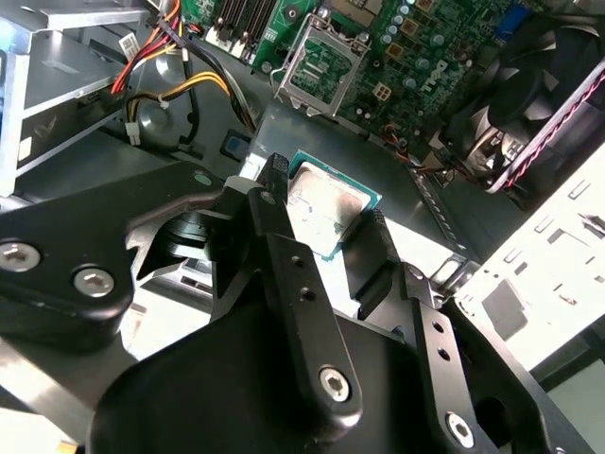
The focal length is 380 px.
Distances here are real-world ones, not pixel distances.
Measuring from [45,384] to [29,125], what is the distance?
0.632 ft

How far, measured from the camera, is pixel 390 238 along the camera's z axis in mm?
137

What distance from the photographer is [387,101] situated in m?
0.304

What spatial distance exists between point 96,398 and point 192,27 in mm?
280

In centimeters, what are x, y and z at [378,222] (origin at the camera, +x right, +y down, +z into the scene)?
(2.9, -0.1, 14.2)

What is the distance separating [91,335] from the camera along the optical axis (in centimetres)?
6.1

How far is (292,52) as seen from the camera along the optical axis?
0.283 meters

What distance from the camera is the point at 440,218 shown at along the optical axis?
0.251 meters

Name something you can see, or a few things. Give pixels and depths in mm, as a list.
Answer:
- cpu (326, 211): 146 mm
- black round fan (529, 77): 203 mm
- square socket (317, 69): 297 mm

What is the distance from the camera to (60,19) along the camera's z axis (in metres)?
0.173

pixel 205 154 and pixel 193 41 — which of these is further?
pixel 205 154

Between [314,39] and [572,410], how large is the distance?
2.091 metres

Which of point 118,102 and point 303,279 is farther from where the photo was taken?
point 118,102

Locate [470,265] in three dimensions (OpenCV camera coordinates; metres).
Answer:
(0.098, 0.023, 0.216)

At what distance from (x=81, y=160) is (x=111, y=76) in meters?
0.065

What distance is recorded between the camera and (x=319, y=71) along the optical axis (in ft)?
0.978

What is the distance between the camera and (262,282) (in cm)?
8.8

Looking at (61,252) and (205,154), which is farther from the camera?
(205,154)
